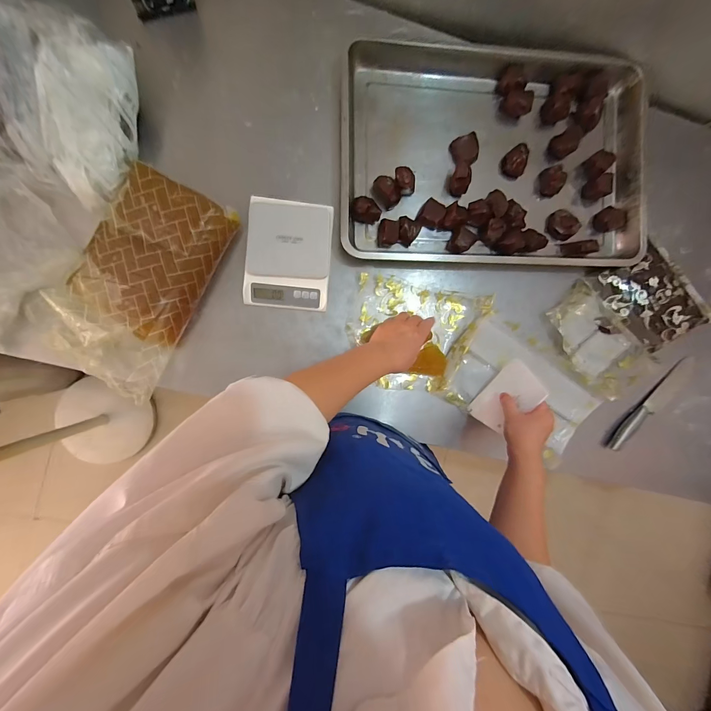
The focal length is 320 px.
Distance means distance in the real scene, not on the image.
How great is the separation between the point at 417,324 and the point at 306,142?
40.4 cm

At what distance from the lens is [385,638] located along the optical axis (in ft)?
0.513

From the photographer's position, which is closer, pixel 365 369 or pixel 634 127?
pixel 365 369

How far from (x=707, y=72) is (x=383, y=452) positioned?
0.998 meters

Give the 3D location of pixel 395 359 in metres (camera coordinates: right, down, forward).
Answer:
(0.063, 0.007, 0.505)

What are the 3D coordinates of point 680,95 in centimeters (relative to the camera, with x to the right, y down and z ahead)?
(70.5, -56.4, 69.3)

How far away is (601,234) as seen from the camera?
65.1 centimetres

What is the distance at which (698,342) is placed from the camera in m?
0.666

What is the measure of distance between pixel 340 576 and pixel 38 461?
166.3 cm

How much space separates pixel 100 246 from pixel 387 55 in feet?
1.990

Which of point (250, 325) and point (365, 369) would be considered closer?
point (365, 369)

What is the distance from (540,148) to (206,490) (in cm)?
83.6

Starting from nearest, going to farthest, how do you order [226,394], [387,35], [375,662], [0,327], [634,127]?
[375,662]
[226,394]
[0,327]
[387,35]
[634,127]

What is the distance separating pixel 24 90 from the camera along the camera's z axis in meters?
0.470

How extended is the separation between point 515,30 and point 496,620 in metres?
0.892

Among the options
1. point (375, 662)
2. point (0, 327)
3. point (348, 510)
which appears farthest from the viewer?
point (0, 327)

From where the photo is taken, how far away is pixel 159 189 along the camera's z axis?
0.498m

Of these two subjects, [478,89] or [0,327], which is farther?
[478,89]

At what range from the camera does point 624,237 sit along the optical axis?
64.3cm

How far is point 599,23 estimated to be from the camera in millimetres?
570

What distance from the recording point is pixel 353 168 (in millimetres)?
600

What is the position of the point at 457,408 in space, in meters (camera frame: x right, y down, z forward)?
(0.198, 0.103, 0.623)

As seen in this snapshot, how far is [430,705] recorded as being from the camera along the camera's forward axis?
13.1cm
